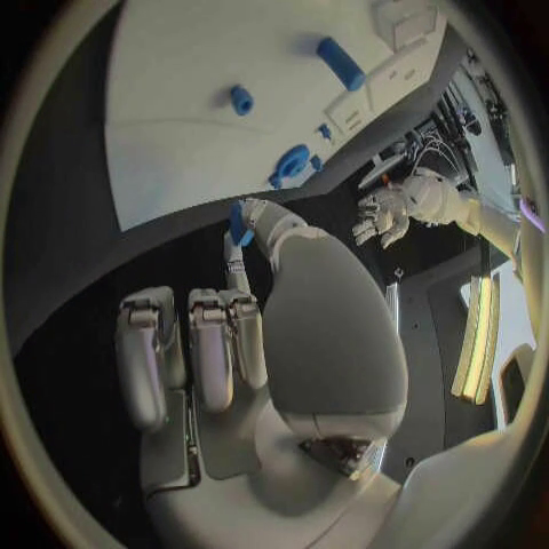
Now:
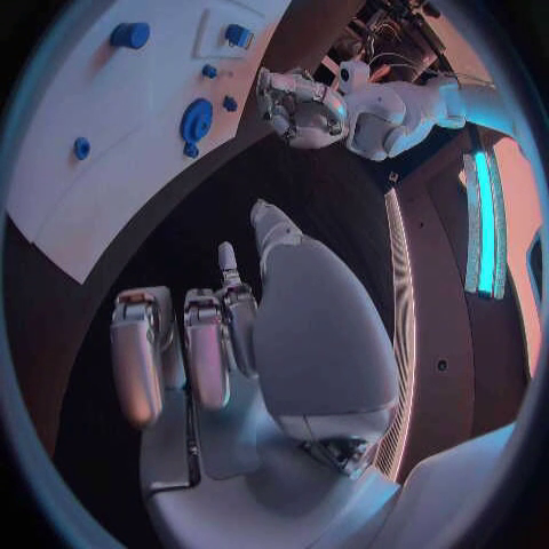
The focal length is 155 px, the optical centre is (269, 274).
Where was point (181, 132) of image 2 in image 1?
[279, 162]
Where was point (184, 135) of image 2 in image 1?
[280, 167]
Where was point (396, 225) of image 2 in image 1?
[391, 318]
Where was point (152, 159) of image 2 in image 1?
[250, 167]
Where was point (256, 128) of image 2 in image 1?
[312, 187]
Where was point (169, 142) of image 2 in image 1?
[267, 163]
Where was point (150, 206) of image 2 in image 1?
[217, 204]
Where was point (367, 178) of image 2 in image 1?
[376, 266]
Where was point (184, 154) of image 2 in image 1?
[268, 181]
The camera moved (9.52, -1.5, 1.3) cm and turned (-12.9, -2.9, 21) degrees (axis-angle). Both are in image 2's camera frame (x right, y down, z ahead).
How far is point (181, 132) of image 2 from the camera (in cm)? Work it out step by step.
Match in image 1: (279, 162)
Lens distortion: too large to triangulate
Estimated depth ≈ 17.0 cm
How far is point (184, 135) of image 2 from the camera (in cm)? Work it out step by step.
Match in image 1: (280, 167)
Lens distortion: too large to triangulate
Estimated depth ≈ 17.1 cm
